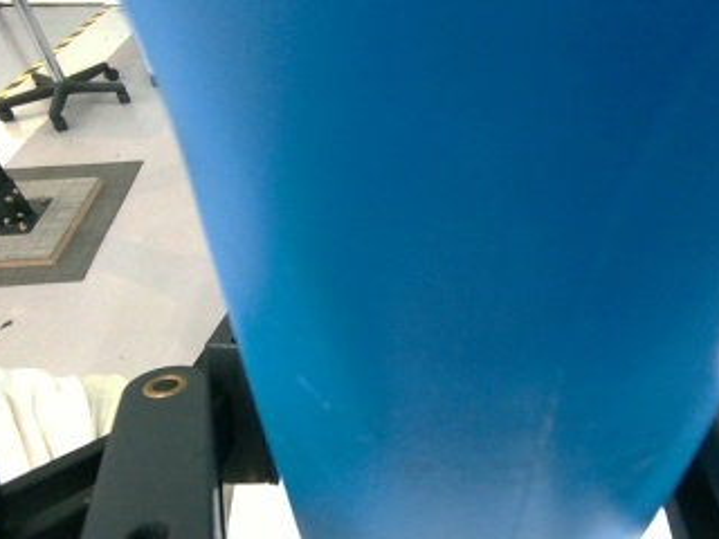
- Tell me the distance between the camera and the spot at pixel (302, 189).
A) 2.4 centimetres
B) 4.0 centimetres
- B
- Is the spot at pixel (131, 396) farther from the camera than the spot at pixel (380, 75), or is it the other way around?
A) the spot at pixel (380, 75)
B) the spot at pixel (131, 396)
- B
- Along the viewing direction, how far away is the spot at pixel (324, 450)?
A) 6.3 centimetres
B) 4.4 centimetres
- A
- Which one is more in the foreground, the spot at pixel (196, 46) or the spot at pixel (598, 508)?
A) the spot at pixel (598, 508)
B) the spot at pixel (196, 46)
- B
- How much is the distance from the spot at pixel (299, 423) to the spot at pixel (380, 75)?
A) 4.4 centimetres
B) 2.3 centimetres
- A
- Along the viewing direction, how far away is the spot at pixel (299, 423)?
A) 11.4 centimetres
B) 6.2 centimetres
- B
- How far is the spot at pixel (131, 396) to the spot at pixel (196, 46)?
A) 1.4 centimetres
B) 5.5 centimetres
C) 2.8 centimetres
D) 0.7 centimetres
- B
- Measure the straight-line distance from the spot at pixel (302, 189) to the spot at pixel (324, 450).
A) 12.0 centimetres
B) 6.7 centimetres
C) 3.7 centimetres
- C
